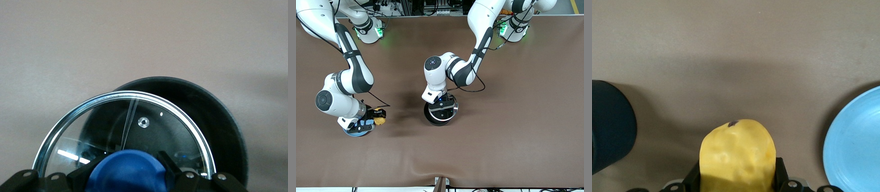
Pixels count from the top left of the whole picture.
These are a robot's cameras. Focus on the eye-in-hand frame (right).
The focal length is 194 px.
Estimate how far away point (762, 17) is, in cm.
27.6
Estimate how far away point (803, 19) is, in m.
0.266
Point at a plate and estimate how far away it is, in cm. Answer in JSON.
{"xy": [870, 142], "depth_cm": 26.4}
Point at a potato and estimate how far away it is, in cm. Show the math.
Pixel: (736, 149)
Edge pixels: (699, 167), (775, 167)
Apparent size = 775 - 699 = 76 px
Actual size ≈ 5.5 cm
Depth = focal length * actual size / apparent size = 194 * 5.5 / 76 = 14.0 cm
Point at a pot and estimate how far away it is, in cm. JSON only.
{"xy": [609, 123], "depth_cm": 29.4}
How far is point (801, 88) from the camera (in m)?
0.280
